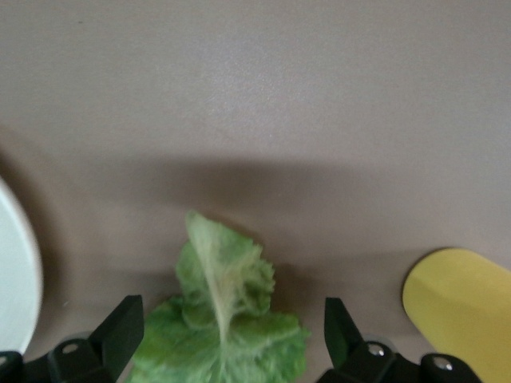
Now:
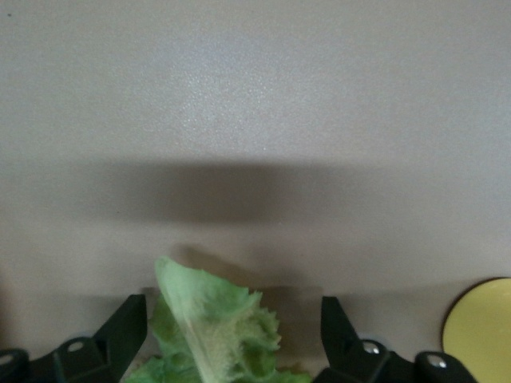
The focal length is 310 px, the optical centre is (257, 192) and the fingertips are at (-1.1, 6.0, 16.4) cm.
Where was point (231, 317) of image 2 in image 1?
[238, 262]
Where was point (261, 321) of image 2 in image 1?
[261, 269]
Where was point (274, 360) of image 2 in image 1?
[269, 299]
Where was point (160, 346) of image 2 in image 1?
[182, 285]
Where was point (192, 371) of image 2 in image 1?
[205, 305]
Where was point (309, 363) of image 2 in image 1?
[296, 308]
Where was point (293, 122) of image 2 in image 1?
[294, 116]
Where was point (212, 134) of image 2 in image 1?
[230, 122]
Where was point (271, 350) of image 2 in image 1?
[267, 292]
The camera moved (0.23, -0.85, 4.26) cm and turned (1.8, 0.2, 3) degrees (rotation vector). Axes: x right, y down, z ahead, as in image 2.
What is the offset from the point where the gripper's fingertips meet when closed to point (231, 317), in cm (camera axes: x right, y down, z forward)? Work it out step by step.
In image 1: (238, 262)
Lens distortion: small
Without the rotation = (238, 262) rotated by (-1.8, -0.2, -3) degrees = (241, 273)
Shift in y = 273 - 317 = -44 px
Pixels from centre = 273 - 192 = 81 px
Depth = (focal length · move down - pixels from centre · move ahead) / shift = (310 · (-0.85) - 81 · 4.26) / (-44) = (-263.5 - 345.06) / (-44) = -608.56 / (-44) = 13.8 cm
Right of the camera = (x - centre x) · depth / focal length = (231 - 257) · 13.8 / 310 = -1.2 cm
Down from the camera = (y - centre y) · depth / focal length = (317 - 192) · 13.8 / 310 = 5.6 cm
Offset = (right, down, depth) - fingertips = (-1.2, 5.6, 13.8) - (-1.1, 6.0, 16.4) = (-0.1, -0.4, -2.6) cm
Would closing now pinch that exact spot? maybe
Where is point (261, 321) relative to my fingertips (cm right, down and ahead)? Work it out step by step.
In image 1: (261, 269)
Lens distortion: small
Without the rotation = (261, 269) rotated by (-1.8, -0.2, -3) degrees = (264, 279)
Shift in y = 279 - 321 = -42 px
Pixels from centre = 279 - 192 = 87 px
Depth = (focal length · move down - pixels from centre · move ahead) / shift = (310 · (-0.85) - 87 · 4.26) / (-42) = (-263.5 - 370.62) / (-42) = -634.12 / (-42) = 15.1 cm
Right of the camera = (x - centre x) · depth / focal length = (261 - 257) · 15.1 / 310 = 0.2 cm
Down from the camera = (y - centre y) · depth / focal length = (321 - 192) · 15.1 / 310 = 6.3 cm
Offset = (right, down, depth) - fingertips = (0.2, 6.3, 15.1) - (-1.1, 6.0, 16.4) = (1.3, 0.3, -1.3) cm
Would closing now pinch that exact spot? yes
